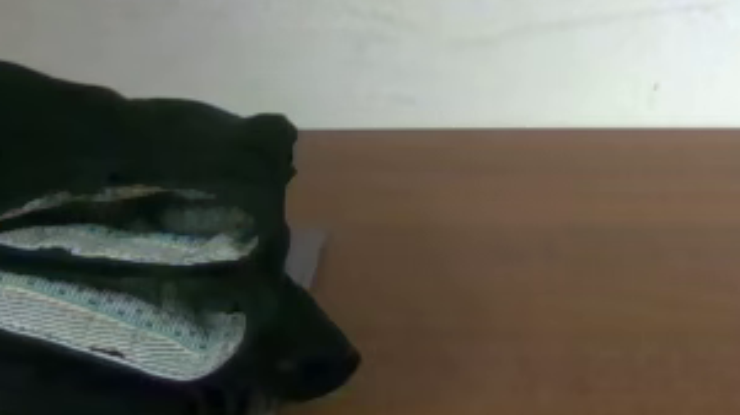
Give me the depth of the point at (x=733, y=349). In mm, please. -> 380 millimeters
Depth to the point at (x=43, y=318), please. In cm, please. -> 25.1 centimeters
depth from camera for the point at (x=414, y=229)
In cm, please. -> 50.2 centimeters
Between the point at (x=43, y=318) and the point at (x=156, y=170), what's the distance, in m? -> 0.062 meters
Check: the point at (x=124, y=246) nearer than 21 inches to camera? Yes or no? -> yes
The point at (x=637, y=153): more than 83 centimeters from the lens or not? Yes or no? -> no
